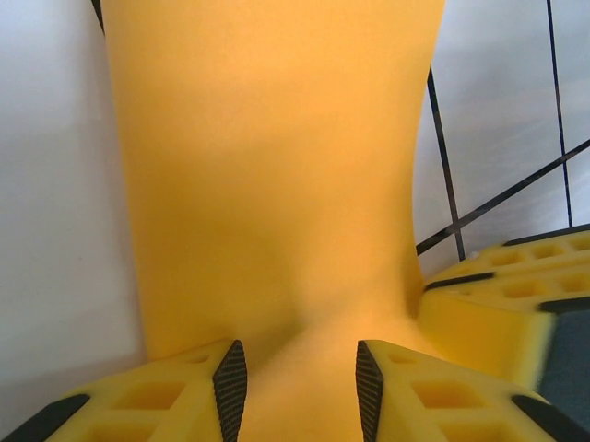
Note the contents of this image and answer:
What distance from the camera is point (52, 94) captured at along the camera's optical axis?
70 mm

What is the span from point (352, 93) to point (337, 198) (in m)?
0.031

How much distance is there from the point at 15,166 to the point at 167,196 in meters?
0.028

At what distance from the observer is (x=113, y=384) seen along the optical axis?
6.7cm

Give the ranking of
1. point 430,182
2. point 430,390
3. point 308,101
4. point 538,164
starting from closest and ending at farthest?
point 430,390
point 308,101
point 430,182
point 538,164

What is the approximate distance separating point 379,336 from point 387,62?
88 millimetres

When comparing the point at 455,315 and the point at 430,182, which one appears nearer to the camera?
the point at 455,315

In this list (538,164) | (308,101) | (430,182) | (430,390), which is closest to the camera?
(430,390)

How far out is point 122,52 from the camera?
74mm

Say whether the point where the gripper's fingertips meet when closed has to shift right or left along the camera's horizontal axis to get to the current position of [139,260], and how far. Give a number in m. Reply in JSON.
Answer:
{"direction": "left", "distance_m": 0.035}

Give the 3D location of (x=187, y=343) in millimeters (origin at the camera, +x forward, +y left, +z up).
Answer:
(86, 25, -29)

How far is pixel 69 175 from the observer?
0.072 meters

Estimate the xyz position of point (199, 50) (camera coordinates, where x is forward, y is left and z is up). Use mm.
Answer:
(80, 21, 38)

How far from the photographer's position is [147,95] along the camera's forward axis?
0.247ft

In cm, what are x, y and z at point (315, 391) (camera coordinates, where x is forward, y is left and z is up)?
(10.9, -0.7, -5.0)

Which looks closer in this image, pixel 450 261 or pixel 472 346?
pixel 472 346

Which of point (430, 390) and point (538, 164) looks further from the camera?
point (538, 164)

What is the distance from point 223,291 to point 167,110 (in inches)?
1.70

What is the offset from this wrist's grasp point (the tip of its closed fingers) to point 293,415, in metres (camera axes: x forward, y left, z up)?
(0.010, 0.001, -0.021)

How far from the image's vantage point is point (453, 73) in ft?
0.448

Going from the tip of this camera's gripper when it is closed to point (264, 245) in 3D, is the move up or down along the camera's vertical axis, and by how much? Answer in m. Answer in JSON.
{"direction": "up", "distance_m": 0.028}

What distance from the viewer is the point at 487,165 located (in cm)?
15.2

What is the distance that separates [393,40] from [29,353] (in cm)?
12.5

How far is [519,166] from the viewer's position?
167mm

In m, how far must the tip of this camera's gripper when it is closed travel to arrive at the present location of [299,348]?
0.010

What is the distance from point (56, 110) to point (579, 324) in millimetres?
121

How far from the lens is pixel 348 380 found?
11.5 cm
